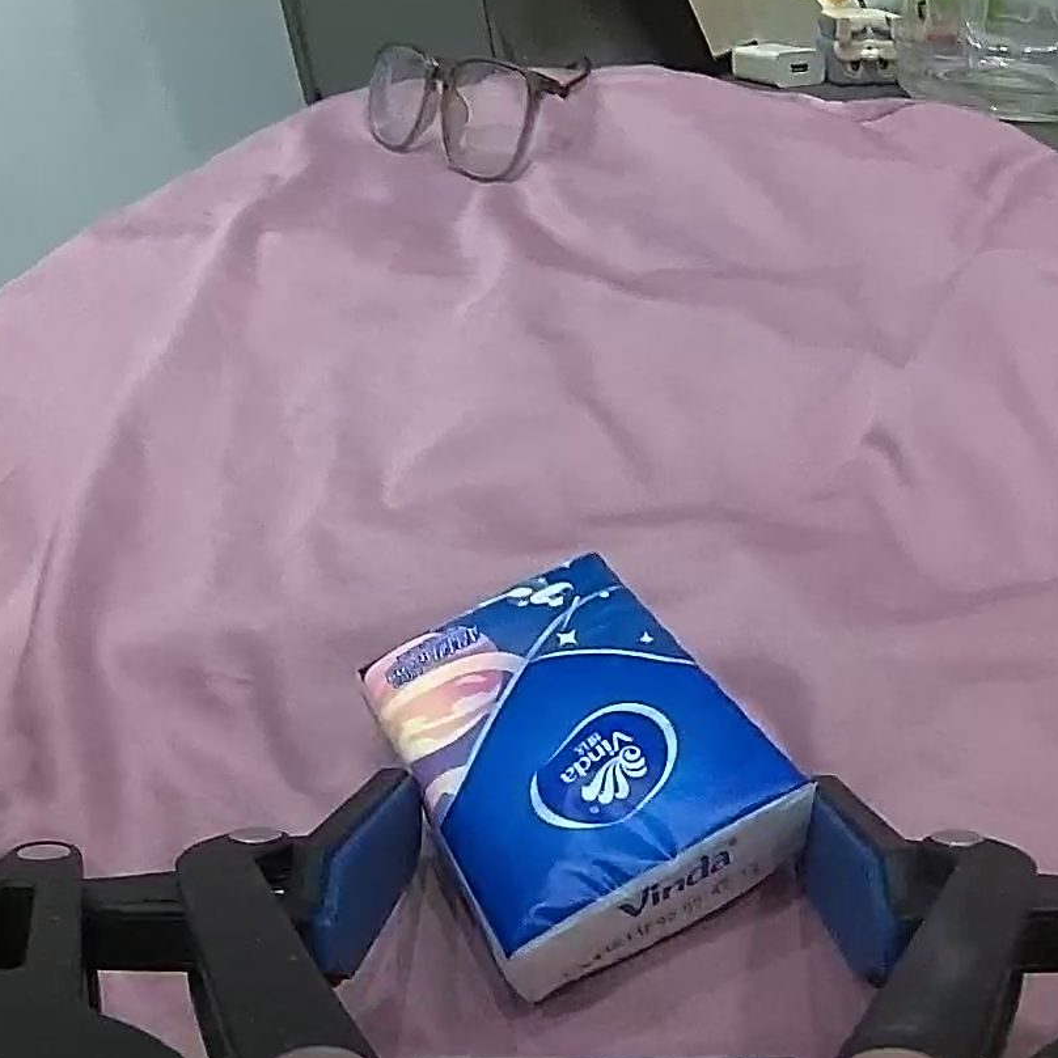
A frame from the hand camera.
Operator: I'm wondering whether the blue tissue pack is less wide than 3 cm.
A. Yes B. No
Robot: B. No
